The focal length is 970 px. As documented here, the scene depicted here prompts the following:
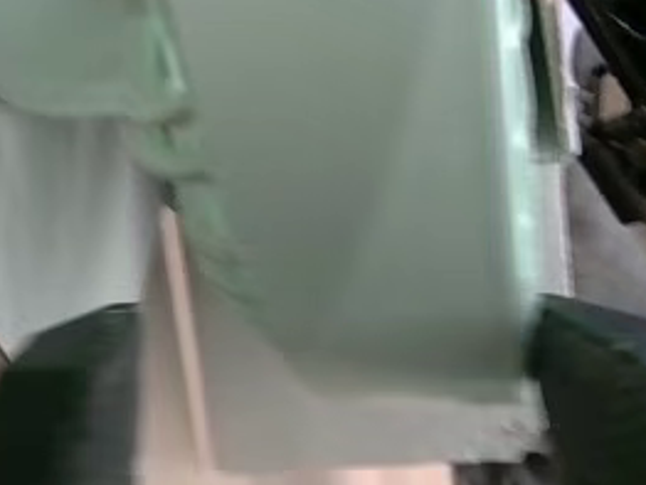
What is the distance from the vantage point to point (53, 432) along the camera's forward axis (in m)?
0.073

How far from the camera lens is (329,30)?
3.00 inches

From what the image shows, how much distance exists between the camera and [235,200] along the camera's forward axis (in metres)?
0.086

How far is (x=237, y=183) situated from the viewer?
0.276 ft

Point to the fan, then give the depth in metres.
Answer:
(334, 52), 0.077 metres

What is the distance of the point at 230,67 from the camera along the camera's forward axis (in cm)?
7.8

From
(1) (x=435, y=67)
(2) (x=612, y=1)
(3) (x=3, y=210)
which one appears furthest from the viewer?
(2) (x=612, y=1)

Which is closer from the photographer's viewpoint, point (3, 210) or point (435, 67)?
point (435, 67)

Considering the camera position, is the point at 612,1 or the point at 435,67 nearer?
the point at 435,67

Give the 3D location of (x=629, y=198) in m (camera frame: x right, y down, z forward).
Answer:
(0.076, -0.011, 0.245)

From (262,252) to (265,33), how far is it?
21mm

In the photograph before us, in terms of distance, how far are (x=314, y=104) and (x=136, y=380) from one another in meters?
0.031

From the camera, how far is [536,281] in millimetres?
93

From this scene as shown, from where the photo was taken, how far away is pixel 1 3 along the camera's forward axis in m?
0.123

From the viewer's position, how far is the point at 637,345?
8.0 cm

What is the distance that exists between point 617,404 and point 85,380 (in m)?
0.043

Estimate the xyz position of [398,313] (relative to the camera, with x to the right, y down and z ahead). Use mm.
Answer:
(7, 7, 91)
